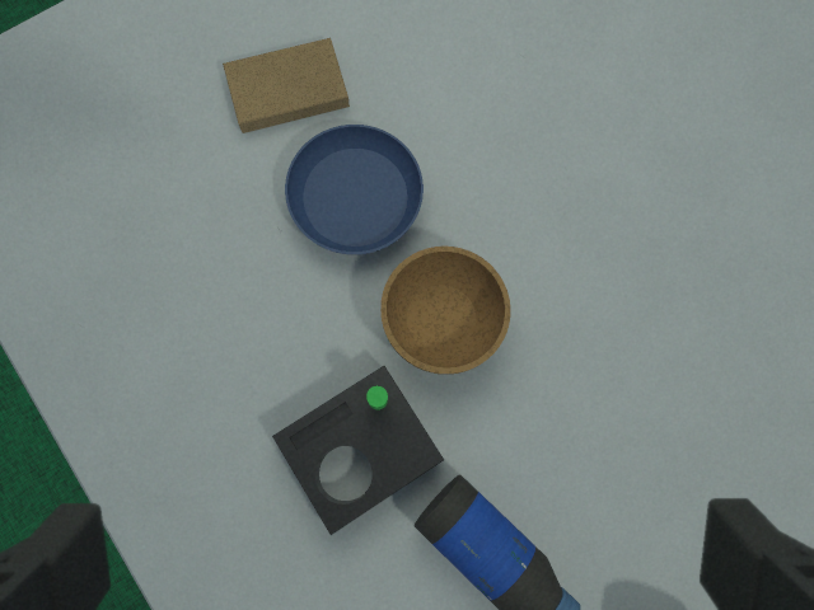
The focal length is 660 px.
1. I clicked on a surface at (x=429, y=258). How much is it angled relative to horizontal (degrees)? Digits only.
79
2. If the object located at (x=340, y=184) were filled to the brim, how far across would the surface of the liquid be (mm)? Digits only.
93
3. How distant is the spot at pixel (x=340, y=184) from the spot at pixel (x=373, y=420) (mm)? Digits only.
172
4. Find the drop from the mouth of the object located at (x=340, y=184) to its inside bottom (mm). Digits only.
17
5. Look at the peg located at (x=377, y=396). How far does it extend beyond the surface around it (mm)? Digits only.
31
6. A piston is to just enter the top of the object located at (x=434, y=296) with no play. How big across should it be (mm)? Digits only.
76
